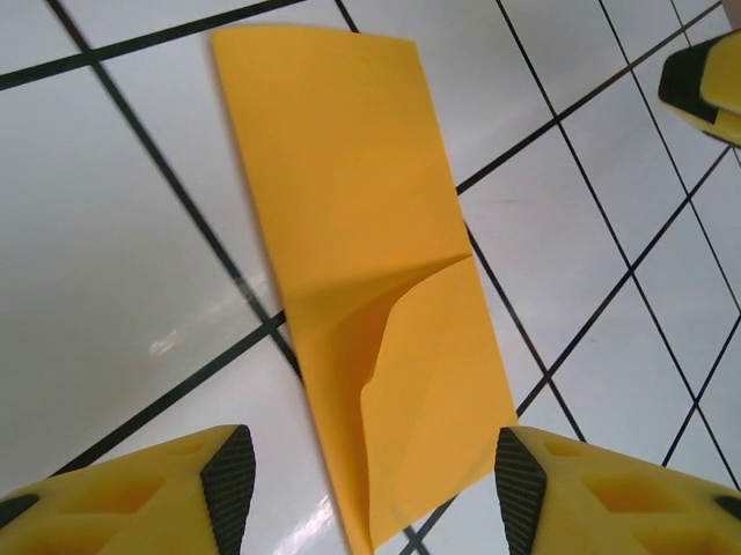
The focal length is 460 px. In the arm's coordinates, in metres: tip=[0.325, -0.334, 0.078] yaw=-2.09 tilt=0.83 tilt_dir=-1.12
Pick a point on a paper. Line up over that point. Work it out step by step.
Paper: pixel (338, 132)
Going straight down, the gripper lands at: (265, 416)
Error right in the picture ≈ 0.023 m
Error up in the picture ≈ 0.107 m
Picture right, in the arm's axes = (cos(yaw), sin(yaw)) = (cos(-2.09), sin(-2.09)) = (-0.496, -0.868)
Picture up, in the arm's axes = (-sin(yaw), cos(yaw)) = (0.868, -0.496)
Move = error right × picture right + error up × picture up = 0.023 × (-0.496, -0.868) + 0.107 × (0.868, -0.496) = (0.081, -0.073) m
Target = tip + move = (0.325, -0.334) + (0.081, -0.073) = (0.406, -0.407) m
Length of the move = √(0.081² + (-0.073)²) = 0.109 m
Lined up already (within 0.02 m)? 0.109 ≥ 0.02, so no
